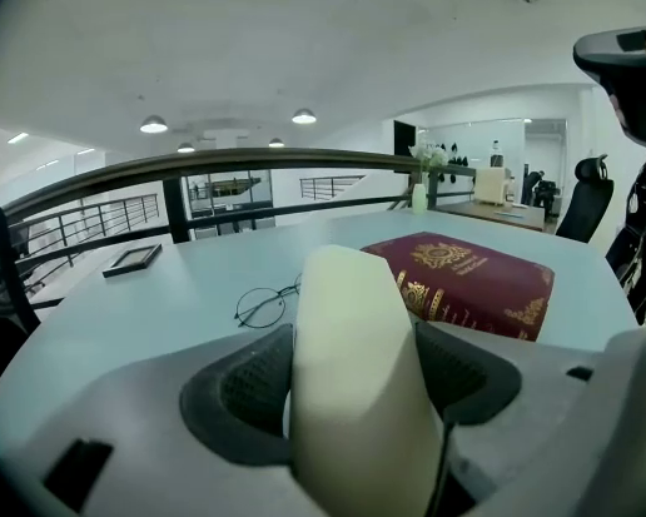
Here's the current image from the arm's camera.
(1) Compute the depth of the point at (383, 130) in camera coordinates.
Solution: approximately 127.1 inches
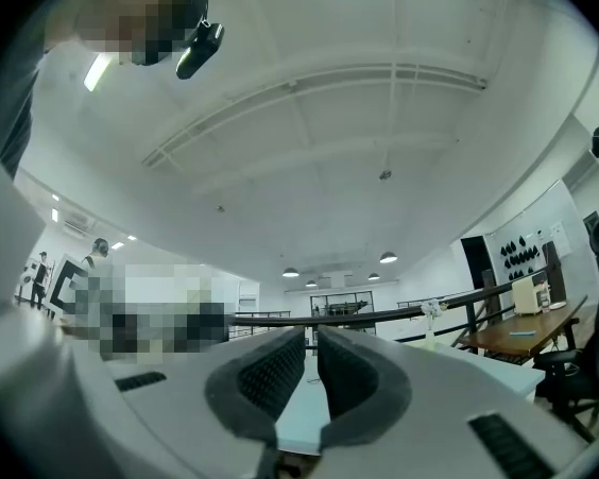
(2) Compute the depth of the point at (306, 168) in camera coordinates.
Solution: approximately 110.5 inches
